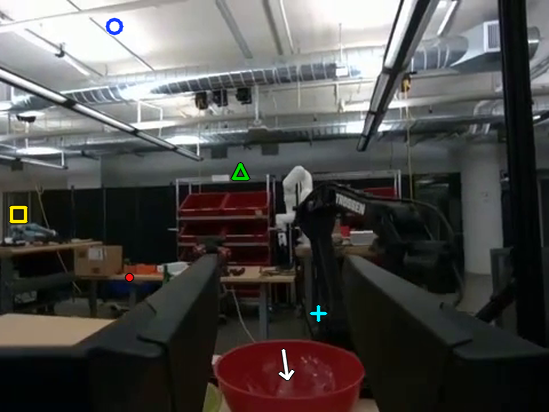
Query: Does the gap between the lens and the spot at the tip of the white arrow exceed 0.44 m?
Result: yes
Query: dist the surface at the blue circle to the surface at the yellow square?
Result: 3.16 m
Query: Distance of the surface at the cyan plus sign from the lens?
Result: 0.78 m
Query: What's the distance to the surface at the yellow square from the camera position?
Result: 4.79 m
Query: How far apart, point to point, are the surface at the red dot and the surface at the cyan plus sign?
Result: 2.44 m
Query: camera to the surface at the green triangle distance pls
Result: 5.18 m
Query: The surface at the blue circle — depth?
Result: 3.08 m
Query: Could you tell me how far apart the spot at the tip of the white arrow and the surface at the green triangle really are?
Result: 4.59 m
